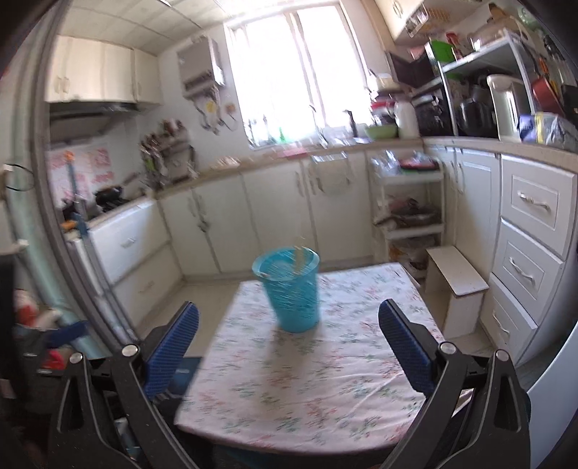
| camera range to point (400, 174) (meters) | 0.892 |
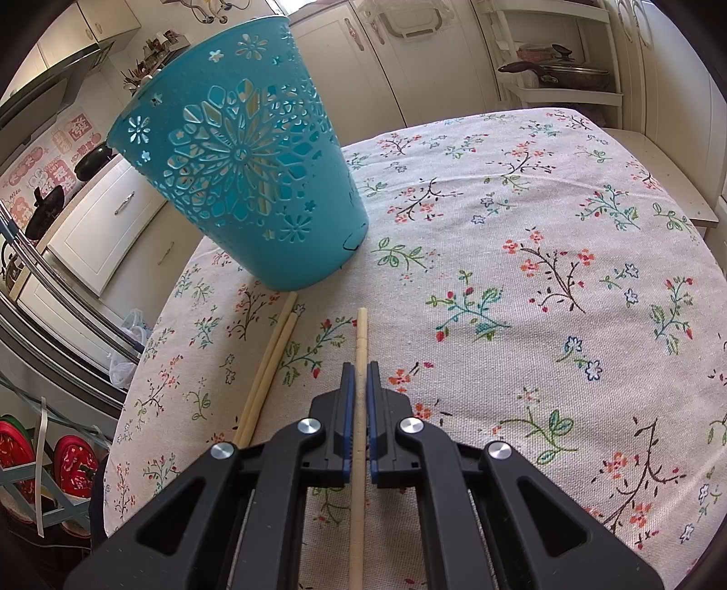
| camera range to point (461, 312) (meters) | 0.128 |
